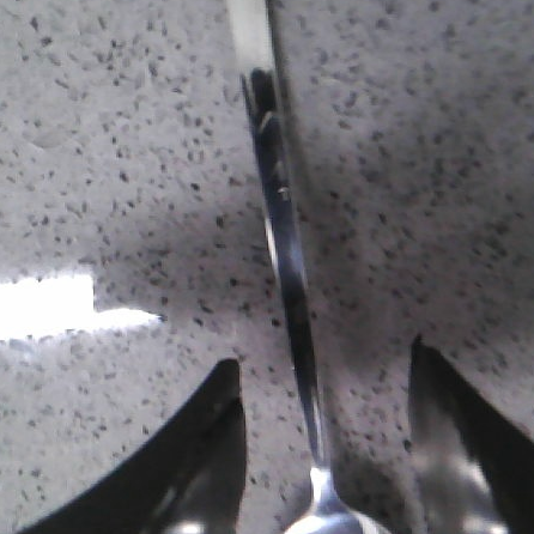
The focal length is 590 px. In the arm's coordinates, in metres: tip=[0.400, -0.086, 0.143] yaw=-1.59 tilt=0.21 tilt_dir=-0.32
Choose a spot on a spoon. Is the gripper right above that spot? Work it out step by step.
Spoon: pixel (327, 519)
Going straight down, the gripper lands at: (322, 343)
Gap right in the image: about 0.000 m
Gap up in the image: about -0.047 m
Image right, in the arm's axes = (cos(yaw), sin(yaw)) = (cos(-1.59), sin(-1.59)) = (-0.019, -1.000)
Image up, in the arm's axes = (-sin(yaw), cos(yaw)) = (1.000, -0.019)
Move = gap right * image right + gap up * image up = 0.000 * (-0.019, -1.000) + (-0.047) * (1.000, -0.019) = (-0.047, 0.001) m
Target = tip + move = (0.400, -0.086) + (-0.047, 0.001) = (0.353, -0.085) m
Distance to move = sqrt((-0.047)^2 + 0.001^2) = 0.047 m
Lined up (within 0.02 m)? 0.047 >= 0.02, so no
